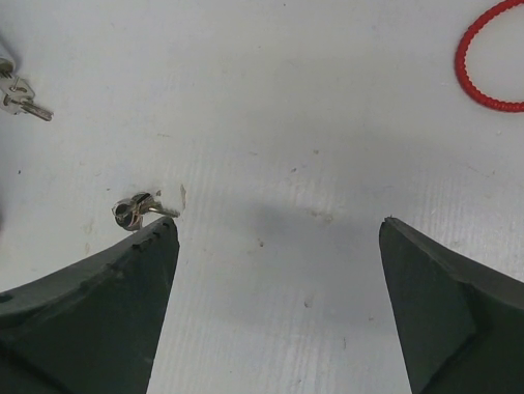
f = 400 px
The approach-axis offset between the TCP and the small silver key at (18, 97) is 13 centimetres.
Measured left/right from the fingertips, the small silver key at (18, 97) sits 17 centimetres left.
